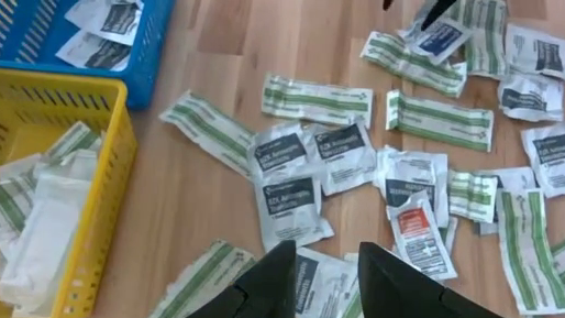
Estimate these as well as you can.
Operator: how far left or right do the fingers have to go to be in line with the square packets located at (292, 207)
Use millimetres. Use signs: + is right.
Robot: -16
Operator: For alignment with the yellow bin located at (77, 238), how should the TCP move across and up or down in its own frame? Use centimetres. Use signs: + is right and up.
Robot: -12.6, -2.6
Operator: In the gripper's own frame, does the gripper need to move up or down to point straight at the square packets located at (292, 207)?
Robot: down
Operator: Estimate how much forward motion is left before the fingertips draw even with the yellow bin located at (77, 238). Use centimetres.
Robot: 6.9
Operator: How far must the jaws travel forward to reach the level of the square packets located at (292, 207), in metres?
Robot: 0.134
